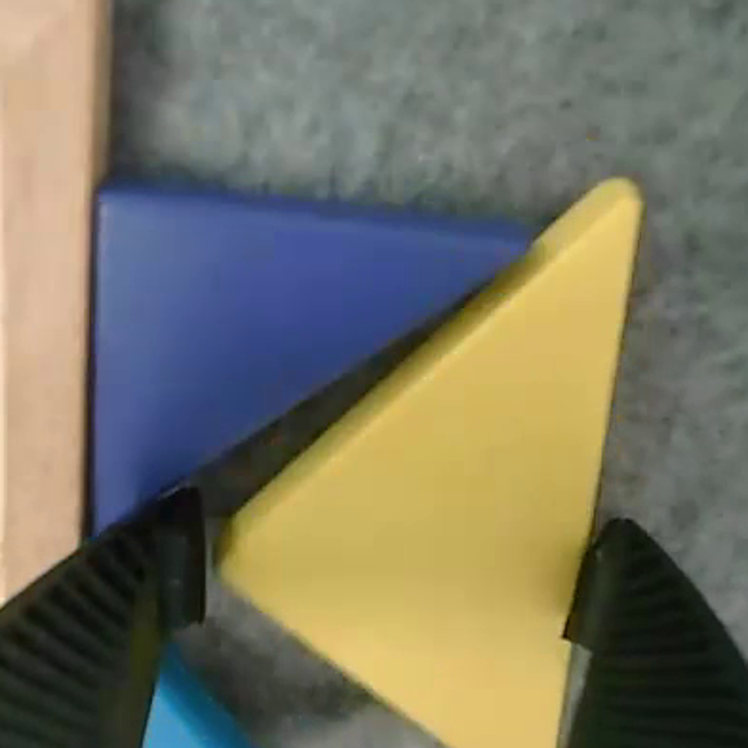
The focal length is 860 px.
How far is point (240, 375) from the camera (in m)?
0.113
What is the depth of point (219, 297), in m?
0.108
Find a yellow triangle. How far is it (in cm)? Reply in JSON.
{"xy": [413, 547], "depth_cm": 12.1}
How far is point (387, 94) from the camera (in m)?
0.107
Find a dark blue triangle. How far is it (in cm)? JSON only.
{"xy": [236, 303], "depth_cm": 10.9}
